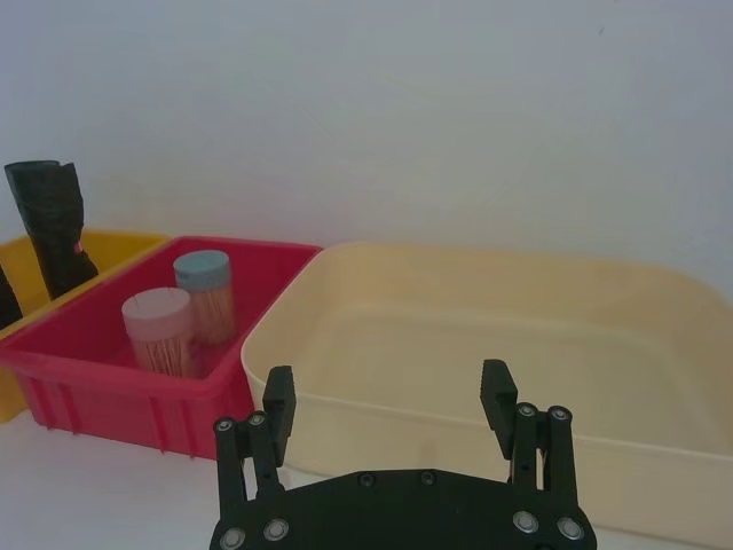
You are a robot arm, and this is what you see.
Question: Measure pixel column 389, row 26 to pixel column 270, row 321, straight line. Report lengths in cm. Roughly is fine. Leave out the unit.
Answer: 30

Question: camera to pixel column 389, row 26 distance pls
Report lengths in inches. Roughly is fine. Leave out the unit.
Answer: 16

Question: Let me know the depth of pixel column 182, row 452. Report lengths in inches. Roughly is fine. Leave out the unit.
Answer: 12

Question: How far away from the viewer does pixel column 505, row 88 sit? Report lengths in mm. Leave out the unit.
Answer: 415

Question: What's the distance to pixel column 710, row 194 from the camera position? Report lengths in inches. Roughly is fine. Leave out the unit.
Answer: 16

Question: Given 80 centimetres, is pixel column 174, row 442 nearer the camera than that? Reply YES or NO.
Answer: YES

